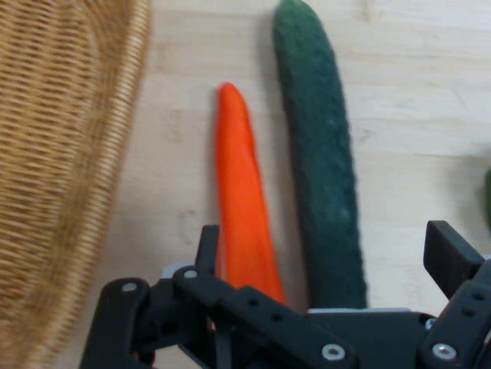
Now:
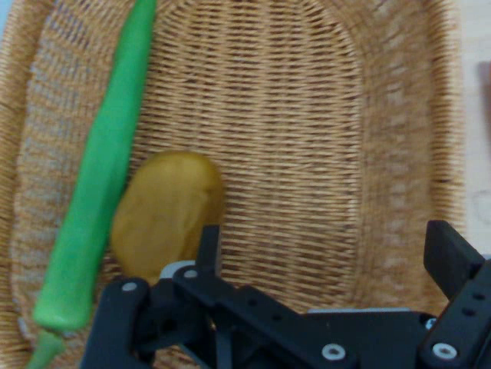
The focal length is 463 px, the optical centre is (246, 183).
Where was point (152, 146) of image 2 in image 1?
out of view
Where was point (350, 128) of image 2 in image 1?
[75, 128]
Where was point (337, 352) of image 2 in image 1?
on the gripper
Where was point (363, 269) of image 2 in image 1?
[48, 274]
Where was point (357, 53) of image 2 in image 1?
[97, 54]
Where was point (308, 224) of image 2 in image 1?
[8, 222]
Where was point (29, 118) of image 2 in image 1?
out of view
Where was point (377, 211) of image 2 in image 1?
[75, 215]
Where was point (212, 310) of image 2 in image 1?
on the gripper
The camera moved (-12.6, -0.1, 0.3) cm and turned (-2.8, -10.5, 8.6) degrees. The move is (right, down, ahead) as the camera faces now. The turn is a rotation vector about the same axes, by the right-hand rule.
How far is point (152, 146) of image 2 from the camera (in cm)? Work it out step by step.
Same point in image 1: out of view, so can't triangulate
Depth by eye ≈ 32.5 cm
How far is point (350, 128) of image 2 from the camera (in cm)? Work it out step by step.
Same point in image 1: (75, 128)
Lens distortion: small
Without the rotation = (75, 128) rotated by (2.8, 10.5, -8.6) degrees = (158, 127)
Disparity in x = 158 − 350 = -192 px
Pixels from centre = 158 − 246 = -88 px
Depth = (focal length × move right − pixels from centre × move ahead) / disparity = (463 × (-12.6) − (-88) × 0.3) / (-192) = (-5833.8 − (-26.4)) / (-192) = -5807.4 / (-192) = 30.2 cm
